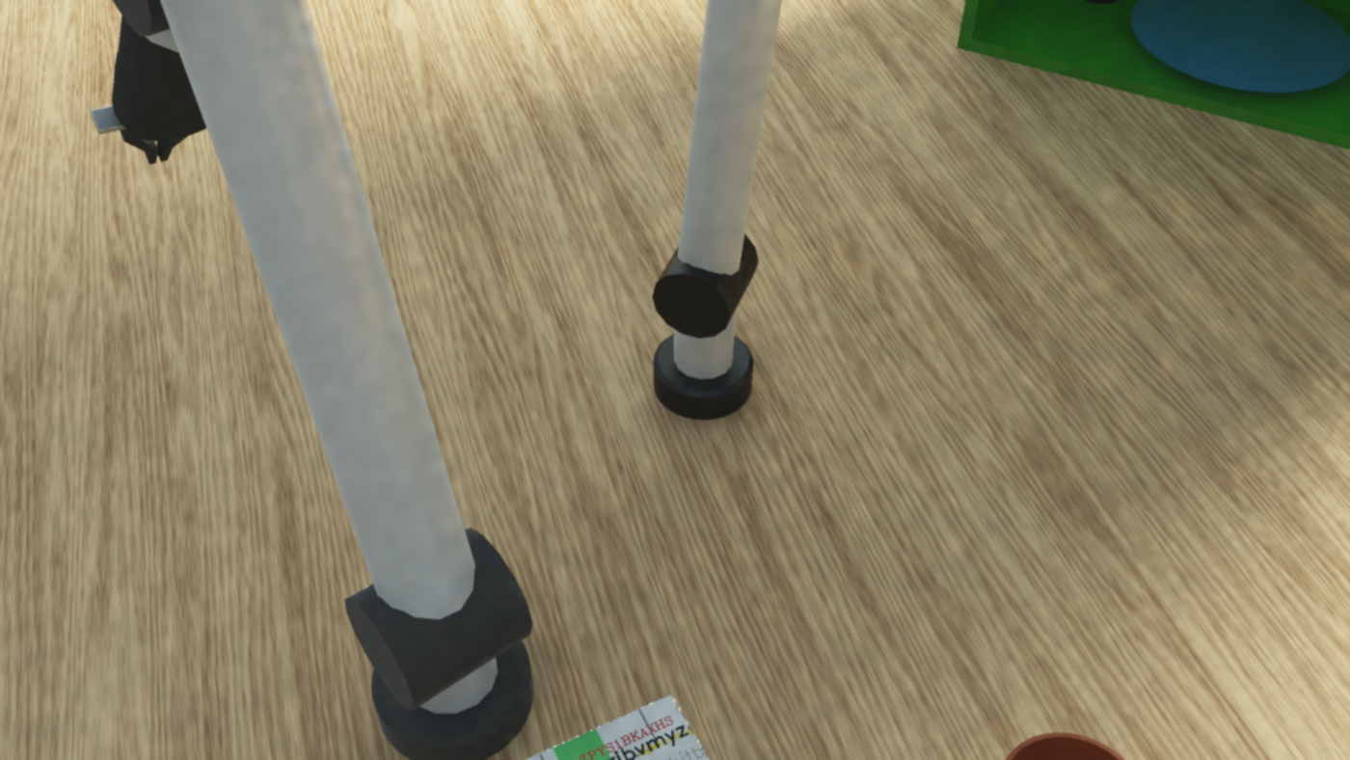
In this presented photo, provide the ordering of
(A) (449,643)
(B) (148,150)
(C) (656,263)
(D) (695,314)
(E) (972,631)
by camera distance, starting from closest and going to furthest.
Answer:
(A) (449,643)
(B) (148,150)
(E) (972,631)
(D) (695,314)
(C) (656,263)

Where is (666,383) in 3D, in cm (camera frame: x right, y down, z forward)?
(-0.7, 0.3, 108.5)

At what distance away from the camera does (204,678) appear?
92.0cm

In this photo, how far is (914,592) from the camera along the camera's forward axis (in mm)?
977

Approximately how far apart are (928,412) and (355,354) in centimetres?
57.2

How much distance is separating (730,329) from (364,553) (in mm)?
392

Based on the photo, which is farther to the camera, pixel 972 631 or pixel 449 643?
pixel 972 631

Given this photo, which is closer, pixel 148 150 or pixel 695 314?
pixel 148 150

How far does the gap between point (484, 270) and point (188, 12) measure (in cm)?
65.9

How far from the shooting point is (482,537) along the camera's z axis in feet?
2.735

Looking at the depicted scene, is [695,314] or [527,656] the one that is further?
[695,314]

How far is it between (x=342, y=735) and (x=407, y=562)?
0.193 m

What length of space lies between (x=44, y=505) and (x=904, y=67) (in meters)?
0.998

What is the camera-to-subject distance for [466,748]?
85.5 cm

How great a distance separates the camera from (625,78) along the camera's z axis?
1.470 m

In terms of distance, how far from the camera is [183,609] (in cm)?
96.1

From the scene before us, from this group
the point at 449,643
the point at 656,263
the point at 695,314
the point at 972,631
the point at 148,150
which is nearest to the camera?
the point at 449,643

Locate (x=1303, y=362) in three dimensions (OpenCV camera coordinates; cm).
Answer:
(55.6, -1.6, 115.5)

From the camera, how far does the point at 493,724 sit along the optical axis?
0.858 meters

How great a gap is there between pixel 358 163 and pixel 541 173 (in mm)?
191

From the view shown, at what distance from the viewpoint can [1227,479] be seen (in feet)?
3.470

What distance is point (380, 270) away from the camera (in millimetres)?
685

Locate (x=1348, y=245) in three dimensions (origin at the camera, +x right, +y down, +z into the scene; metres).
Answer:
(0.656, -0.131, 1.271)
